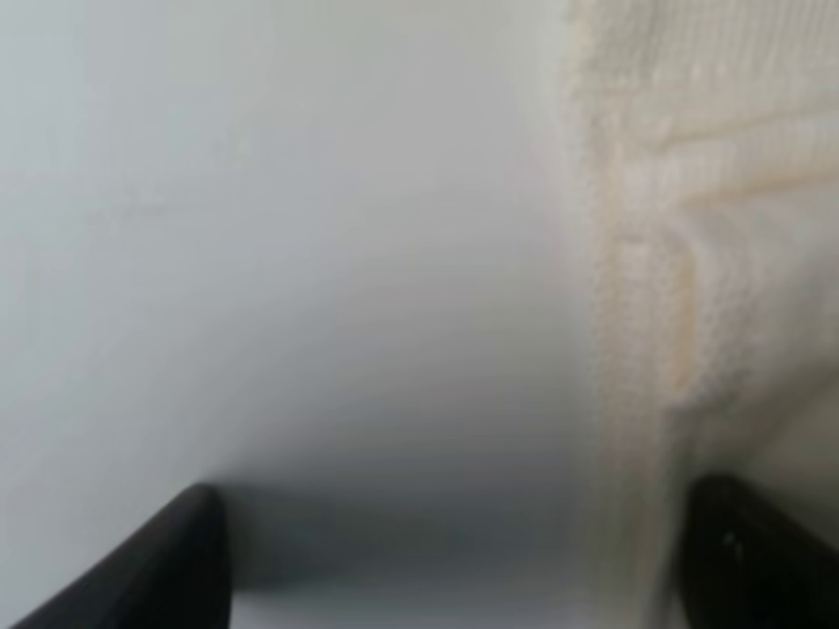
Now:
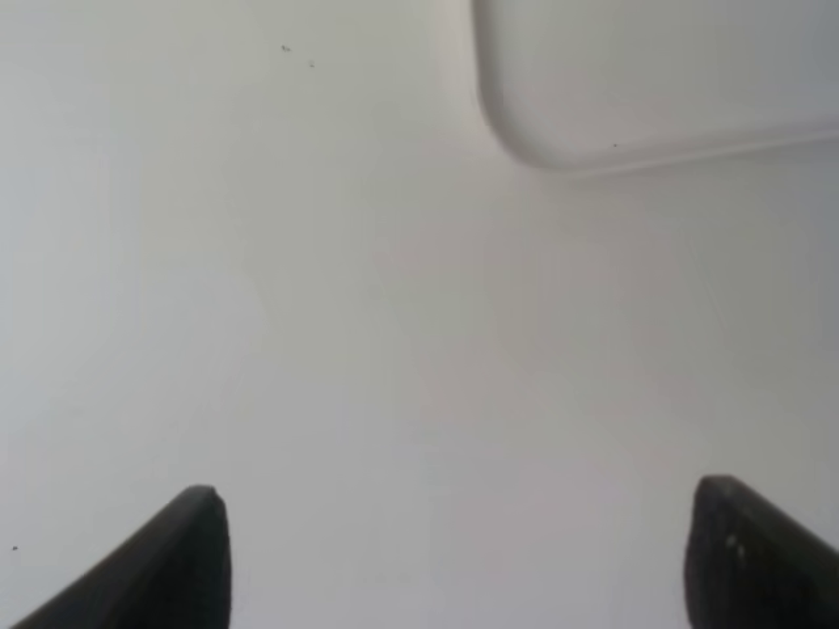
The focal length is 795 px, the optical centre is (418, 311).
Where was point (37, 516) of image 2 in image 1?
out of view
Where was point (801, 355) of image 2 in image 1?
out of view
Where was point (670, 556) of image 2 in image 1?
out of view
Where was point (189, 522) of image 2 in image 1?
on the gripper
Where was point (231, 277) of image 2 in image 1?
out of view
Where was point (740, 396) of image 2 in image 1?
out of view
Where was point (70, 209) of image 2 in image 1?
out of view
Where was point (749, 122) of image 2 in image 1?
out of view
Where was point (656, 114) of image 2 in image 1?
out of view
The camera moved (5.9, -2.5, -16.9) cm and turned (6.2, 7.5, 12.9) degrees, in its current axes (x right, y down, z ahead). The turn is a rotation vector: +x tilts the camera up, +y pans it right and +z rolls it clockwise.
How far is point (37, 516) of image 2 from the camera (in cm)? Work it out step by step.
Same point in image 1: out of view, so can't triangulate
Depth by eye ~ 27.0 cm
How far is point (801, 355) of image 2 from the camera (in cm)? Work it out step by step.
Same point in image 1: out of view, so can't triangulate
Depth by eye ~ 31.9 cm
